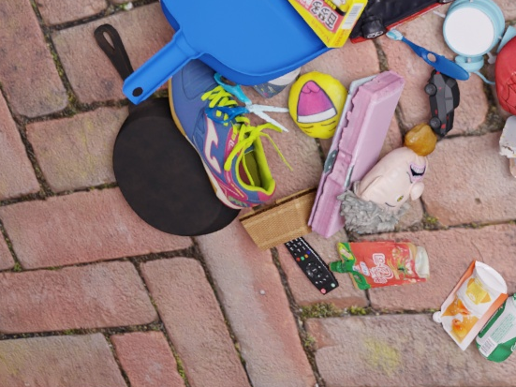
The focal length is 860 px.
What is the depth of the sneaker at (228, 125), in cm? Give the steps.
Opposite edges: (192, 60), (270, 198)
Physical size across the line of sight ~ 22.1 cm
Size in pixels = sqrt((270 - 192)**2 + (198 - 60)**2) = 159 px
Distance = focal length * physical size / size in pixels = 860 * 22.1 / 159 = 119.5 cm
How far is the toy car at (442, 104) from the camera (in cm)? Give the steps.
Opposite edges: (435, 69), (444, 136)
Physical size across the line of sight ~ 8.5 cm
Size in pixels = sqrt((444 - 435)**2 + (136 - 69)**2) = 68 px
Distance = focal length * physical size / size in pixels = 860 * 8.5 / 68 = 107.5 cm
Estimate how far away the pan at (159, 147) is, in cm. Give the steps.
Opposite edges: (95, 29), (220, 230)
Physical size across the line of sight ~ 35.6 cm
Size in pixels = sqrt((220 - 95)**2 + (230 - 29)**2) = 237 px
Distance = focal length * physical size / size in pixels = 860 * 35.6 / 237 = 129.2 cm
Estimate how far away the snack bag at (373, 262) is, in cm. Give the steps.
Opposite edges: (328, 266), (429, 262)
Physical size across the line of sight ~ 14.4 cm
Size in pixels = sqrt((429 - 328)**2 + (266 - 262)**2) = 101 px
Distance = focal length * physical size / size in pixels = 860 * 14.4 / 101 = 122.6 cm
